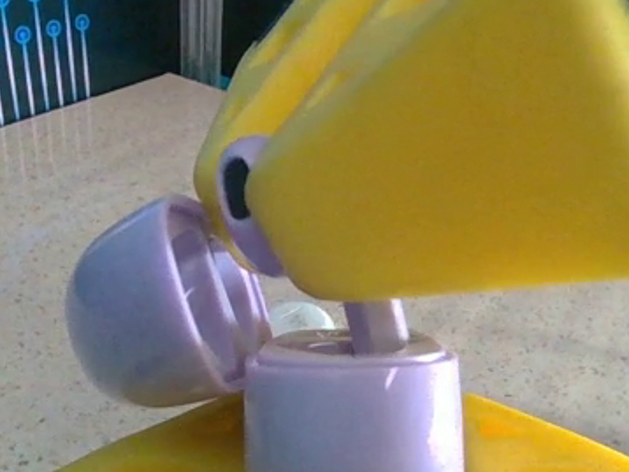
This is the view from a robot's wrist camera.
If the domed lid started tipping sideways toward the earbud at <378, 321>, which side of the domed lid, left or right as the camera sees it, would need a brace?

right

In a horizontally flipped copy of this photo, is the domed lid to the right or left of the earbud at <378, 321>?

right

